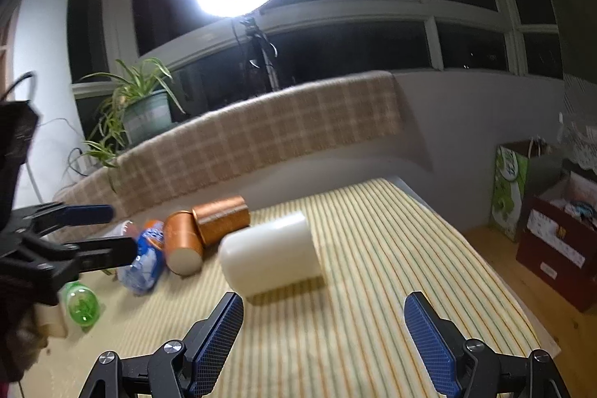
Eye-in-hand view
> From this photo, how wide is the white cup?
6.6 cm
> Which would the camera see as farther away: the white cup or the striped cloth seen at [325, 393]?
the white cup
